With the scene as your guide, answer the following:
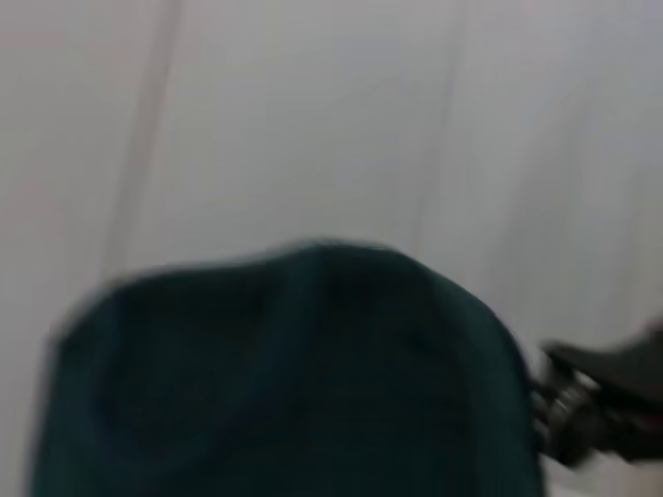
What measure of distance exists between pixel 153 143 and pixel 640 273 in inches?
42.86

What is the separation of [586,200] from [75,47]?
2.827 ft

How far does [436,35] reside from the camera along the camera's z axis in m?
0.75

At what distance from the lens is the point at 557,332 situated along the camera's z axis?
3.381 ft

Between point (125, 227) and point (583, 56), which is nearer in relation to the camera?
point (125, 227)

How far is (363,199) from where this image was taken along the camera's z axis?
0.68m

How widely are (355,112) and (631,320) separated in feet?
2.85

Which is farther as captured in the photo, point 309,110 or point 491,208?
point 491,208

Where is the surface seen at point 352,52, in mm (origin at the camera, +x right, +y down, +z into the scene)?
(22, -202, 656)

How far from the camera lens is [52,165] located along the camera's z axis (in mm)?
447

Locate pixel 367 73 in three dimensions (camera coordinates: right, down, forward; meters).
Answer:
(0.038, -0.185, 0.673)

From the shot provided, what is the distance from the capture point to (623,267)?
1209 millimetres

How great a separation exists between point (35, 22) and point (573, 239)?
864mm

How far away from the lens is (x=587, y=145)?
3.454 ft

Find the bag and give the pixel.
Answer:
(292, 384)

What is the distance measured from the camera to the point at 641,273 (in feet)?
4.19

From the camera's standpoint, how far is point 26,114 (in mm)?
432
